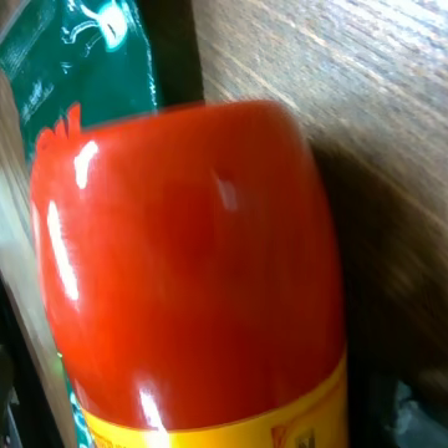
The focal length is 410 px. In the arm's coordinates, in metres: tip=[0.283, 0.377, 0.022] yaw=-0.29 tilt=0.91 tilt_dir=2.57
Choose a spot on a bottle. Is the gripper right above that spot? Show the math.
Bottle: pixel (192, 274)
Spot straight below the gripper: (174, 370)
Error right in the picture ≈ 0.020 m
Error up in the picture ≈ 0.032 m
Picture right, in the arm's axes = (cos(yaw), sin(yaw)) = (cos(-0.29), sin(-0.29)) = (0.958, -0.286)
Picture up, in the arm's axes = (-sin(yaw), cos(yaw)) = (0.286, 0.958)
Move = error right · picture right + error up · picture up = 0.020 · (0.958, -0.286) + 0.032 · (0.286, 0.958) = (0.028, 0.025) m
Goal = tip + move = (0.283, 0.377) + (0.028, 0.025) = (0.311, 0.402) m
Distance to move = √(0.028² + 0.025²) = 0.038 m
Lined up (within 0.02 m)? 0.038 ≥ 0.02, so no
